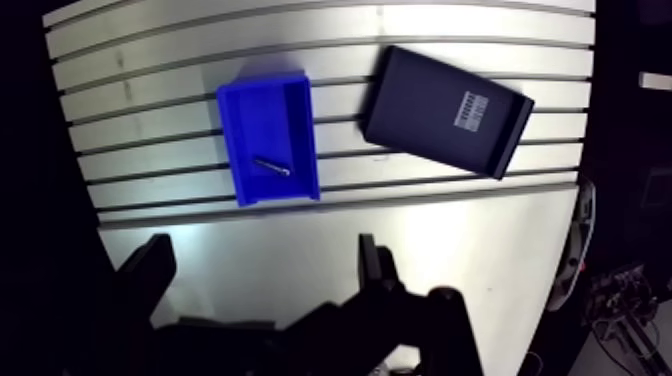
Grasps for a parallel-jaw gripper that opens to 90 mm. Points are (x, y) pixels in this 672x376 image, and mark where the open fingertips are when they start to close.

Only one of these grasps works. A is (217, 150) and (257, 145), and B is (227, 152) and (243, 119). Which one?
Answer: A

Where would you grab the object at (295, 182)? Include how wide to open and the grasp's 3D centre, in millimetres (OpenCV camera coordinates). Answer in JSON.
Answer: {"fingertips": [[221, 145], [252, 140]], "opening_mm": 40, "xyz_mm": [-116, -68, 454]}

